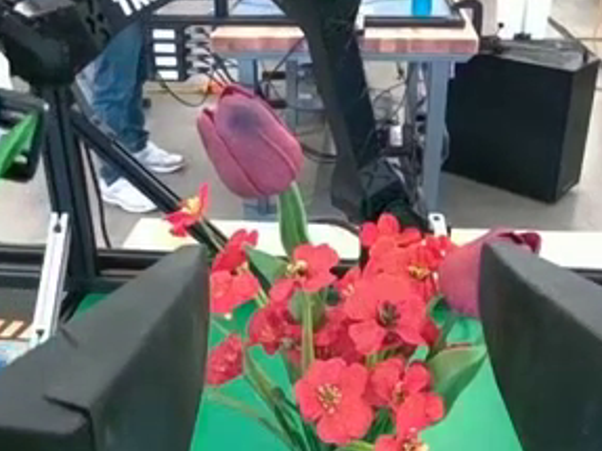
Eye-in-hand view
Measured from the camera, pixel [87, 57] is 49.6 cm away.
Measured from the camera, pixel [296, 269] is 28.6 cm away.
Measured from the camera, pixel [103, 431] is 6.2 cm away.
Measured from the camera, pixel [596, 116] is 364.8 cm away.
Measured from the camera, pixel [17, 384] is 6.4 cm away.
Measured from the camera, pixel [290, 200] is 30.5 cm away.
